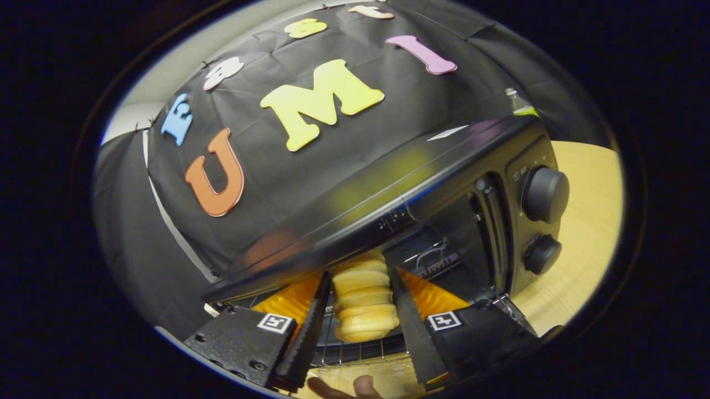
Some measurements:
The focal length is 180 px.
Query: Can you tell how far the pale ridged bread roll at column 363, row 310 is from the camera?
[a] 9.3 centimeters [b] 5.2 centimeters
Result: a
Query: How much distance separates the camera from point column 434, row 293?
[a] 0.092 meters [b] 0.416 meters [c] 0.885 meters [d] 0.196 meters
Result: a
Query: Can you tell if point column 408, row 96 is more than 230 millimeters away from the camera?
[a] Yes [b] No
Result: a
